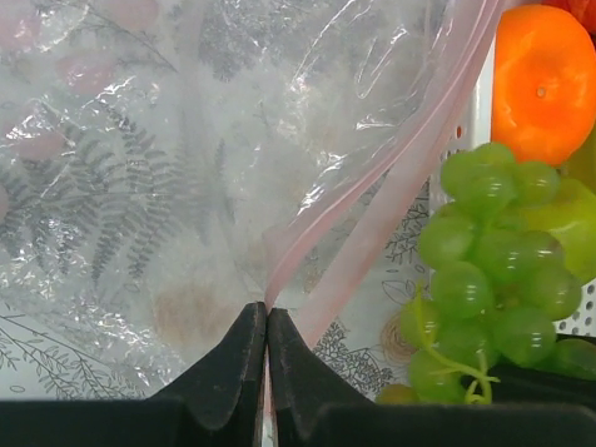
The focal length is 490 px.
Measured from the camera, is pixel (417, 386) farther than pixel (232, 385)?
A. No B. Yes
B
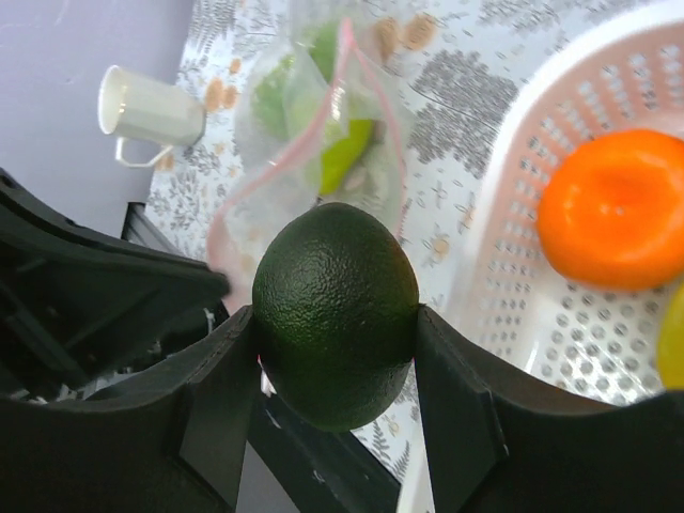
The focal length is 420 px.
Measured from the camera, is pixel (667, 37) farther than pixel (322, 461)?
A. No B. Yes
A
